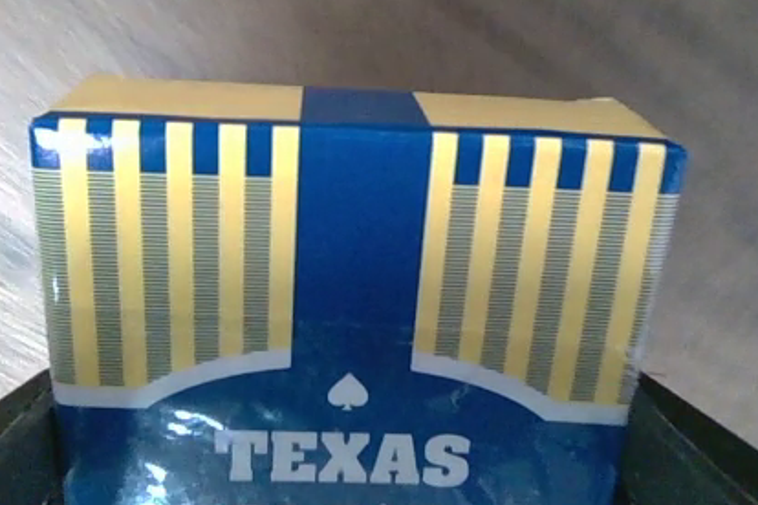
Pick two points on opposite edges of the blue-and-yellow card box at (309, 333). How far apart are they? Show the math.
Actual span ≈ 6.1 cm
Opposite edges: (49, 332), (642, 335)
Span in pixels = √((642 − 49)² + (335 − 332)²) = 593 px
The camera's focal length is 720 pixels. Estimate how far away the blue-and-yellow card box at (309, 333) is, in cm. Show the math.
Depth = focal length × actual span / span in pixels = 720 × 6.1 / 593 = 7.4 cm
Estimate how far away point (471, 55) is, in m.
0.143
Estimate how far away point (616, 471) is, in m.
0.070
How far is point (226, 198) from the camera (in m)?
0.069
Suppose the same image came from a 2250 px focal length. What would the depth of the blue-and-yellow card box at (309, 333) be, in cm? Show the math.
Depth = focal length × actual span / span in pixels = 2250 × 6.1 / 593 = 23.1 cm
